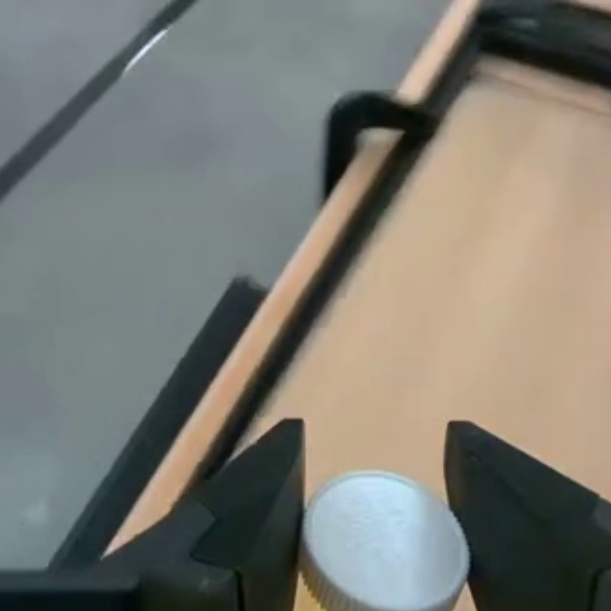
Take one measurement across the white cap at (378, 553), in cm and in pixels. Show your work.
Real span ≈ 2.5 cm
Opposite edges: (304, 516), (458, 593)
Span in pixels = √((458 − 304)² + (593 − 516)²) = 172 px
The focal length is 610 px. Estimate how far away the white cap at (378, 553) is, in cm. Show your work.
Distance = focal length × real span ÷ span in pixels = 610 × 2.5 ÷ 172 = 8.9 cm
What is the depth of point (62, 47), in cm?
180.6
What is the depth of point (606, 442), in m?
0.174
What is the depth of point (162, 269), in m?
1.407
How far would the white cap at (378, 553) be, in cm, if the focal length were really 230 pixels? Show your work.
Distance = focal length × real span ÷ span in pixels = 230 × 2.5 ÷ 172 = 3.3 cm
